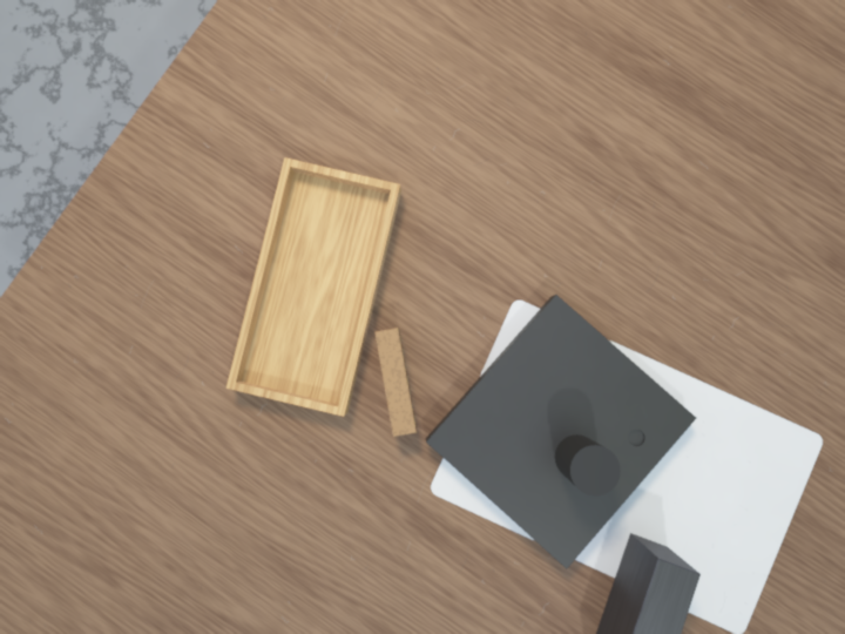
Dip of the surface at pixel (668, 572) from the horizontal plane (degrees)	0°
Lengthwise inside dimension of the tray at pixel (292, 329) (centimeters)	20.8 centimeters
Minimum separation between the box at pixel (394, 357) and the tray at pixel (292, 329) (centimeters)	1.0 centimeters
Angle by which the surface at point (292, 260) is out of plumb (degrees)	90°
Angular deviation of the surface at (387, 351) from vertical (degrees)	90°
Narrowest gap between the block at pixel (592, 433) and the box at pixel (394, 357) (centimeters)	1.3 centimeters
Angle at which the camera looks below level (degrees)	87°
